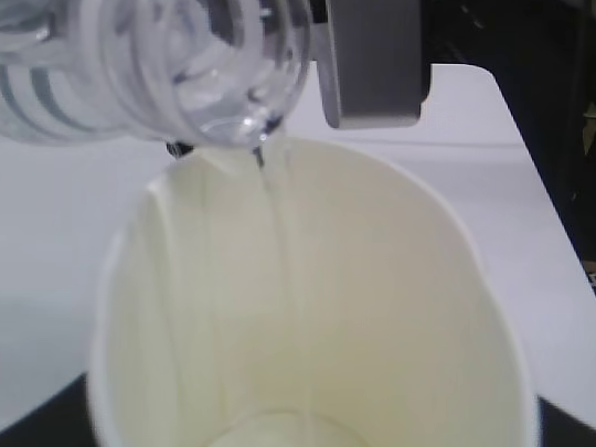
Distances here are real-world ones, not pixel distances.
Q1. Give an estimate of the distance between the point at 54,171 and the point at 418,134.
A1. 280mm.

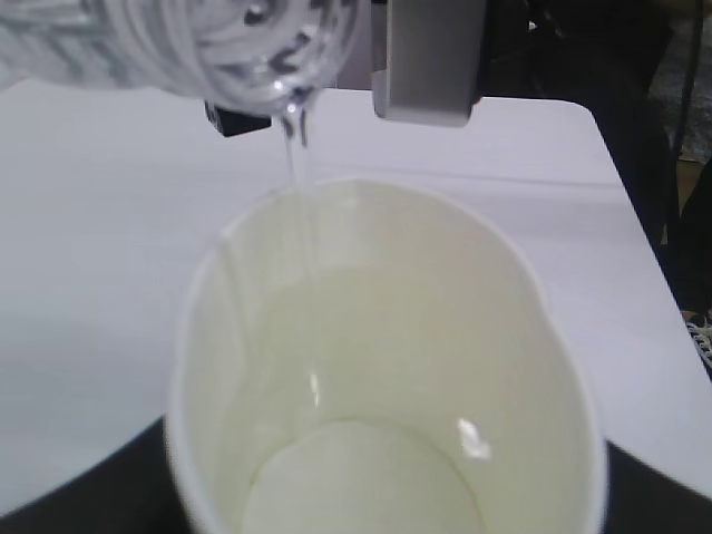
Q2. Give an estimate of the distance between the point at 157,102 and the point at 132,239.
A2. 219mm.

